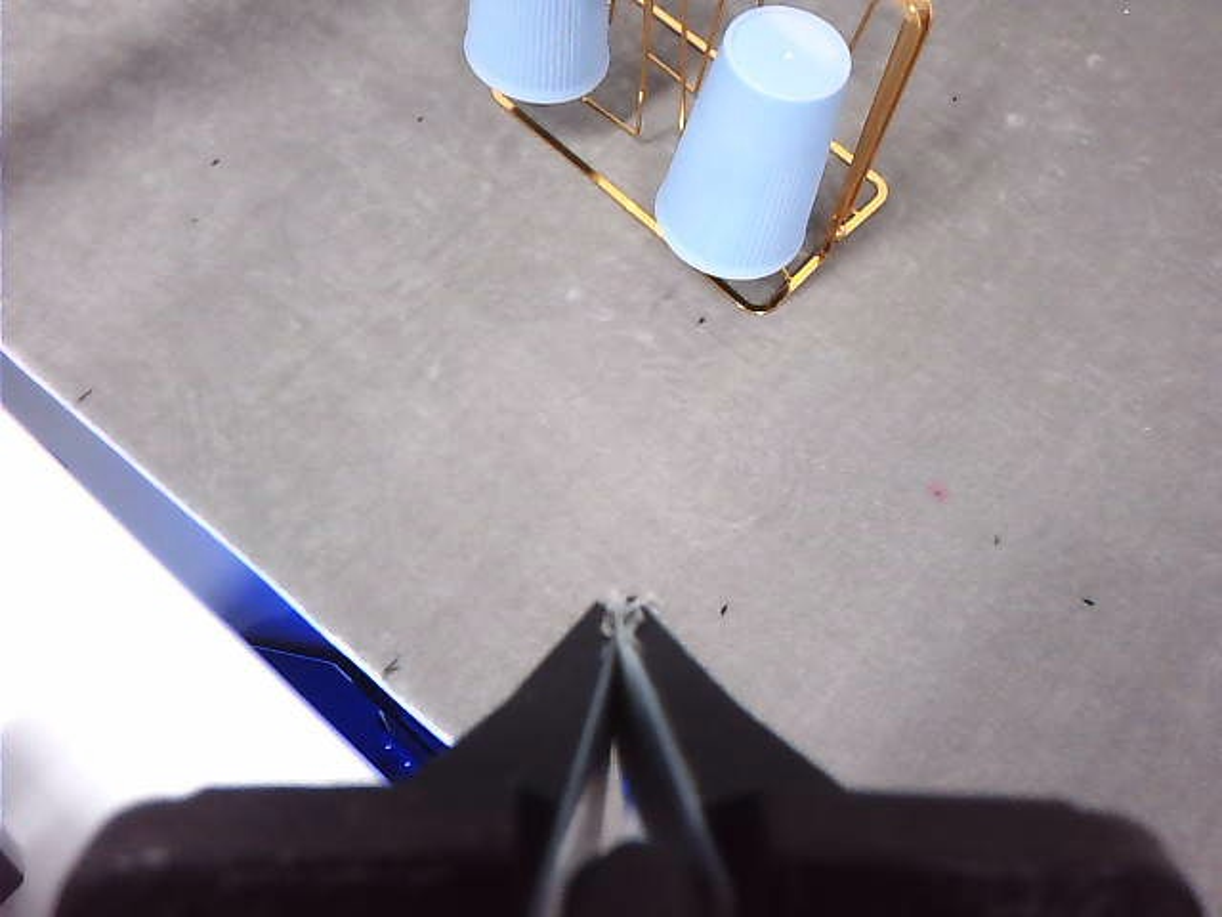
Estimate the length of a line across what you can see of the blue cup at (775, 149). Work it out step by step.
Actual span ~ 6.6 cm
Opposite edges: (691, 116), (824, 169)
Apparent span = sqrt((824 - 691)**2 + (169 - 116)**2) = 143 px
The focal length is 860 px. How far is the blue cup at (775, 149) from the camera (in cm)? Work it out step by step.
Depth = focal length * actual span / apparent span = 860 * 6.6 / 143 = 39.7 cm
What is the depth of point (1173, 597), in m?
0.442
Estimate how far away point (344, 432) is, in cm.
44.8
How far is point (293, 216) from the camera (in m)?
0.492
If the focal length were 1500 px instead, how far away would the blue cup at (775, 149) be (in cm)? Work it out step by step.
Depth = focal length * actual span / apparent span = 1500 * 6.6 / 143 = 69.2 cm
